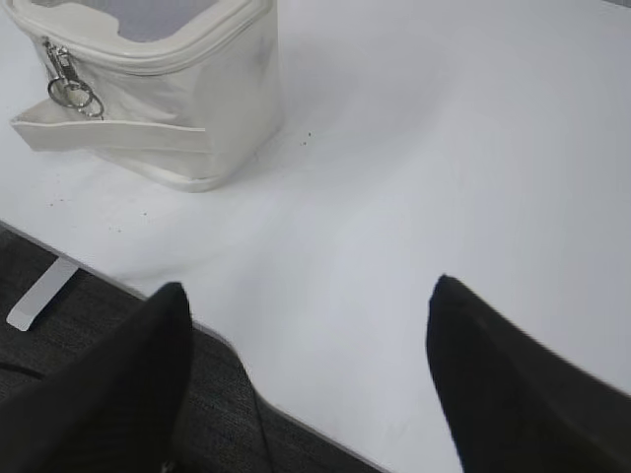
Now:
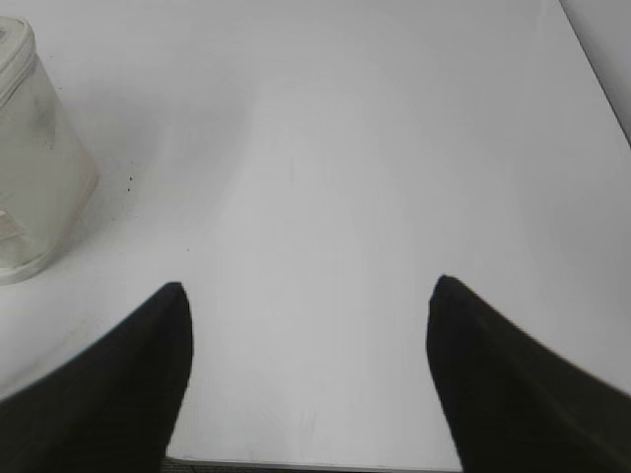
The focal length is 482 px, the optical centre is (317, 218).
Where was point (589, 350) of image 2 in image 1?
out of view
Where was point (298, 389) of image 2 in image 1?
[397, 392]
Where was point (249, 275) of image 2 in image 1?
[387, 263]
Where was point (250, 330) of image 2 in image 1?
[370, 316]
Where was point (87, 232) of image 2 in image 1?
[258, 169]
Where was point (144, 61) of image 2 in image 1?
[357, 27]
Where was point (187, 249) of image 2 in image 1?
[337, 217]
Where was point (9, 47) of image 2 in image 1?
out of view
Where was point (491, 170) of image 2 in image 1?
out of view
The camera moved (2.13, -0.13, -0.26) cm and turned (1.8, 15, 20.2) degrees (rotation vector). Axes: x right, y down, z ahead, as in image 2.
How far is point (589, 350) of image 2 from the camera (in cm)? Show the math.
In image 1: out of view, so can't triangulate
Estimated depth ≈ 35.1 cm
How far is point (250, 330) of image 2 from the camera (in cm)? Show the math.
In image 1: (370, 316)
Lens distortion: small
Without the rotation = (370, 316) rotated by (-1.8, -15, -20.2) degrees = (279, 329)
Disparity in x = 279 − 250 = 29 px
Pixels from centre = 279 − 317 = -38 px
Depth = (focal length × move right − pixels from centre × move ahead) / disparity = (482 × 2.13 − (-38) × (-0.26)) / 29 = (1026.66 − 9.88) / 29 = 1016.78 / 29 = 35.1 cm
